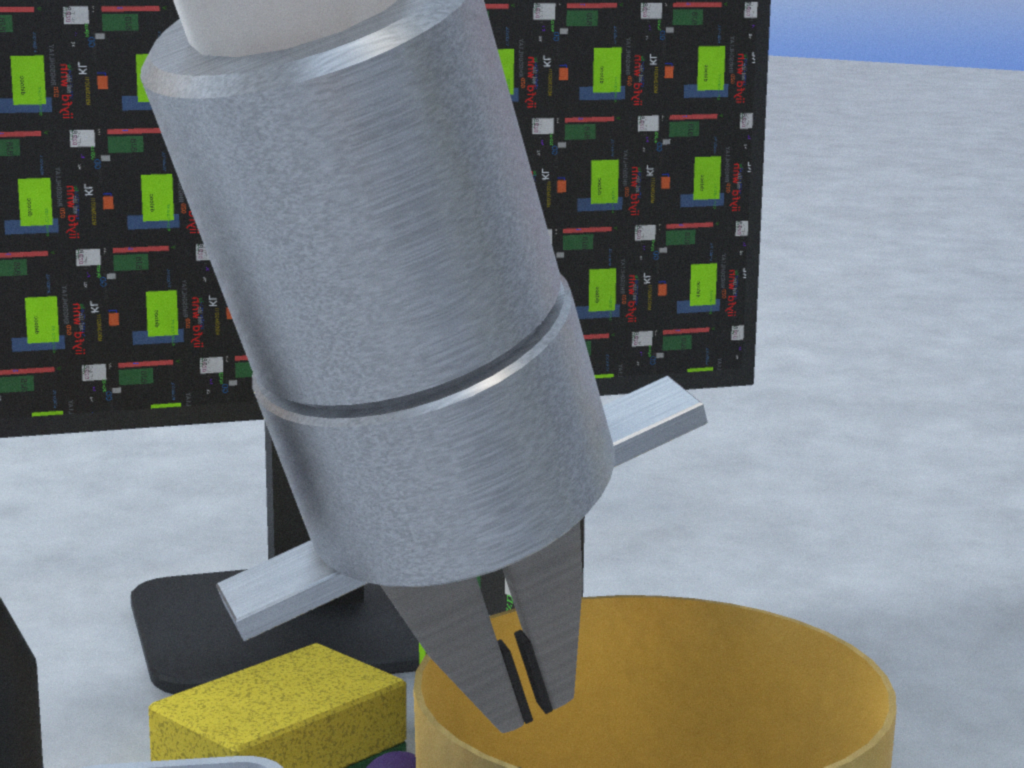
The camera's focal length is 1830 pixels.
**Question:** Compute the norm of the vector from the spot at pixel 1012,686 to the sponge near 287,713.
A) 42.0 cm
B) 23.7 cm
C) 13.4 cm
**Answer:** A

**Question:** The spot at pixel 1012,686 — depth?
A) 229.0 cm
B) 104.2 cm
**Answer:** B

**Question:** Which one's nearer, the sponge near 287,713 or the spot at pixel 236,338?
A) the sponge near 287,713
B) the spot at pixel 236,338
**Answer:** A

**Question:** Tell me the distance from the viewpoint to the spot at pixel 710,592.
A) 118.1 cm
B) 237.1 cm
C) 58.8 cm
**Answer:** A

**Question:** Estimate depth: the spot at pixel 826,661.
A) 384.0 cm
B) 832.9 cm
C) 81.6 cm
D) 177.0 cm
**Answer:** C

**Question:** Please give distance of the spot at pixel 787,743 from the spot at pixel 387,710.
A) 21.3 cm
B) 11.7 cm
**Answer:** A

